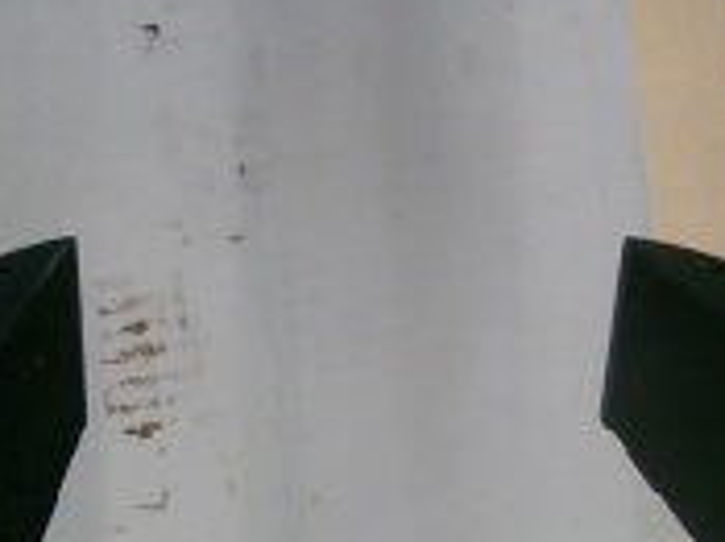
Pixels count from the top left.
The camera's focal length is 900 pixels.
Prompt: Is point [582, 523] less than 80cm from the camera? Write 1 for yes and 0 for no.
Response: 1

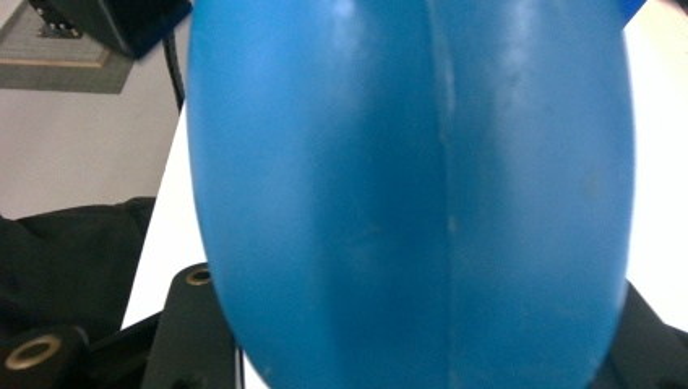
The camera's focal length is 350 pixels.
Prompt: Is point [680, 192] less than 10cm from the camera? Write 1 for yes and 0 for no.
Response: 0

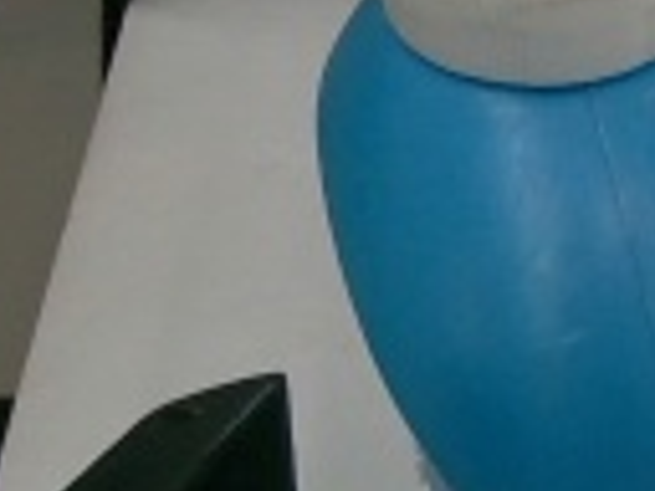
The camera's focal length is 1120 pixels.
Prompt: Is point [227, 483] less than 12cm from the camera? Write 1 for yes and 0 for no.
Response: 1

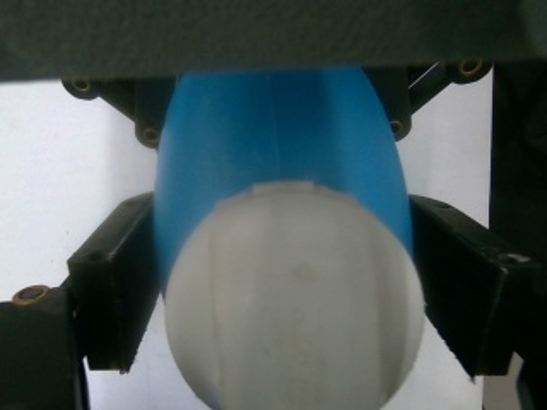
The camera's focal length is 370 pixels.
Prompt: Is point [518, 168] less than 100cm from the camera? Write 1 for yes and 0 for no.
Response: 1

